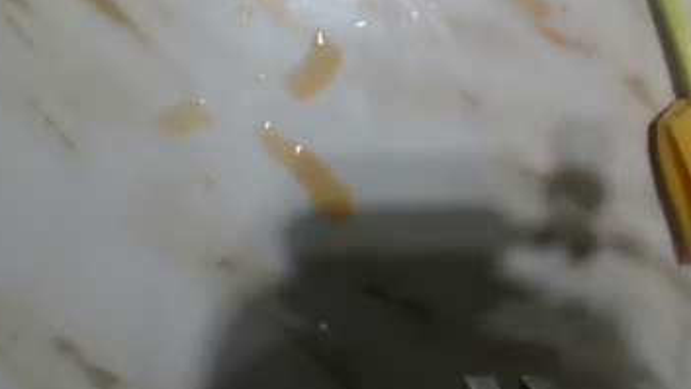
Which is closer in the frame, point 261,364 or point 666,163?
point 666,163

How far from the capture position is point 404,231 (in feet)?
1.39

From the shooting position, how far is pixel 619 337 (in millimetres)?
432

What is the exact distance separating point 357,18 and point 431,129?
0.06m

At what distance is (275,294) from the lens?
16.77 inches

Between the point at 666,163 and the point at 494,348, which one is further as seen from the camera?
the point at 494,348

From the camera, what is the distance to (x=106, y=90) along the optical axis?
0.41 metres

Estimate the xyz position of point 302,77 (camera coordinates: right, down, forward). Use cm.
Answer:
(-2.0, -5.5, 41.2)

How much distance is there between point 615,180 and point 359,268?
0.425ft

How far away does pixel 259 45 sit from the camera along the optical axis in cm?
41.0

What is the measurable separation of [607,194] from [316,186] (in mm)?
140

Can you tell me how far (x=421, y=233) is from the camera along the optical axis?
1.388ft

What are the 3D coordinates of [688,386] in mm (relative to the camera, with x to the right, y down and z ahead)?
(169, 95, 436)

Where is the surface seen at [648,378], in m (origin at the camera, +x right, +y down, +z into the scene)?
(0.150, 0.091, 0.435)

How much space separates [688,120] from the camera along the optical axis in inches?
15.16

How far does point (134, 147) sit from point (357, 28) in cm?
11.8

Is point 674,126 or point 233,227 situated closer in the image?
point 674,126

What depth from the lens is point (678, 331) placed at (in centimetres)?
43.2

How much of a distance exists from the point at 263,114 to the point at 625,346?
0.687 ft

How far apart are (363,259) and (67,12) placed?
0.583 ft

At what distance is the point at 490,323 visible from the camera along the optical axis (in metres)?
0.43
